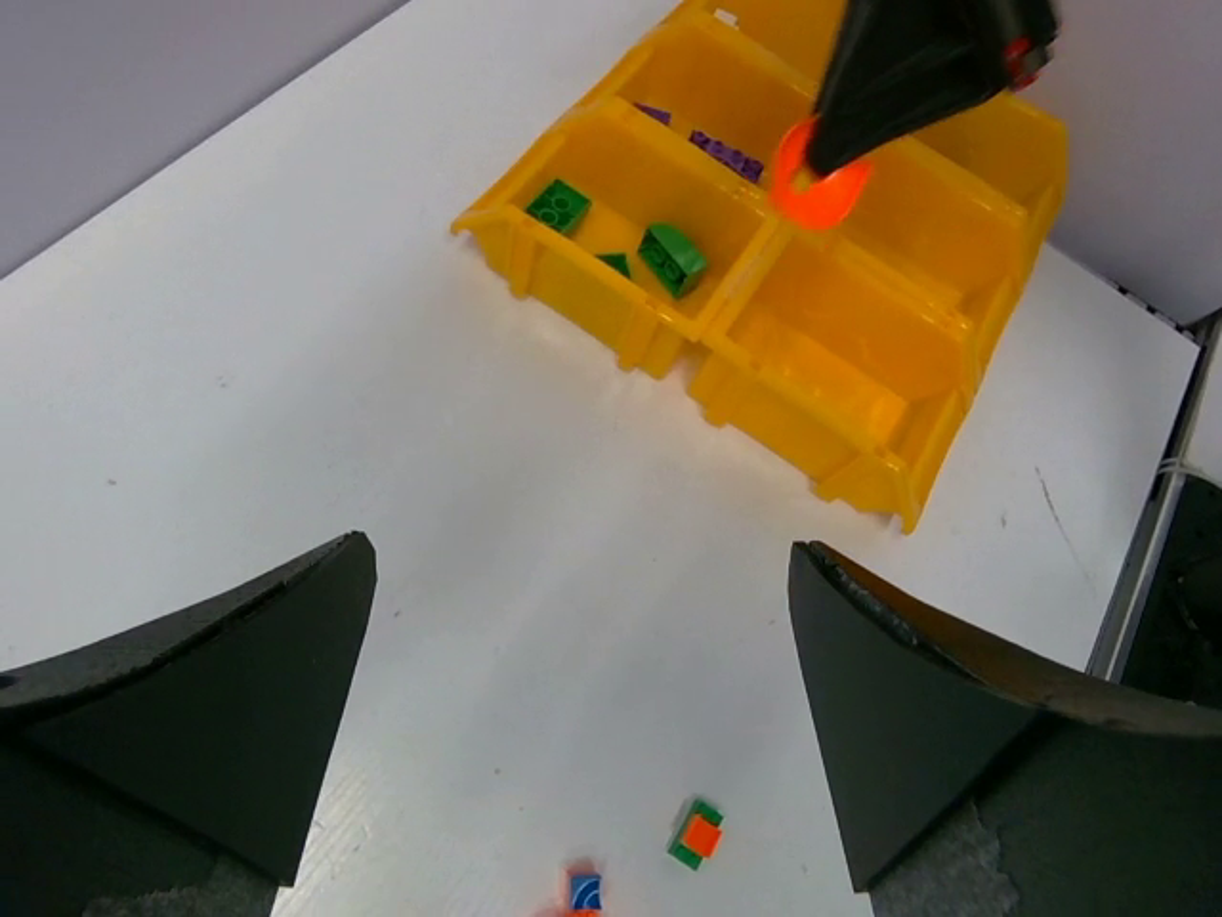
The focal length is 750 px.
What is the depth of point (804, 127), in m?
0.33
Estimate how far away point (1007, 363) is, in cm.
57.9
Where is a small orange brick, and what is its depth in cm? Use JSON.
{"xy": [701, 835], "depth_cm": 39.4}
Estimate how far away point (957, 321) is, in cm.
47.9
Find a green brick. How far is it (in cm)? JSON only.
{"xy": [669, 249], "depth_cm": 51.1}
